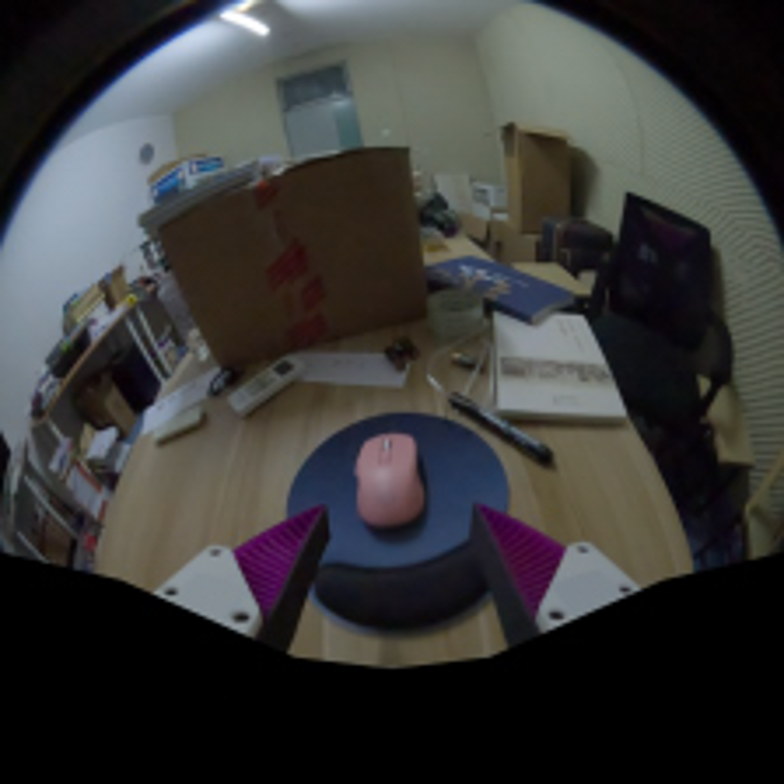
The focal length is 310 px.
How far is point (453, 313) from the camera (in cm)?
45.6
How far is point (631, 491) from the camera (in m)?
0.238
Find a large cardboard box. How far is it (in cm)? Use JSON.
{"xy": [323, 250], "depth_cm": 42.7}
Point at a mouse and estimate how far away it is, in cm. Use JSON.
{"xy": [390, 495], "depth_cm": 25.9}
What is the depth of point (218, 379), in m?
0.508
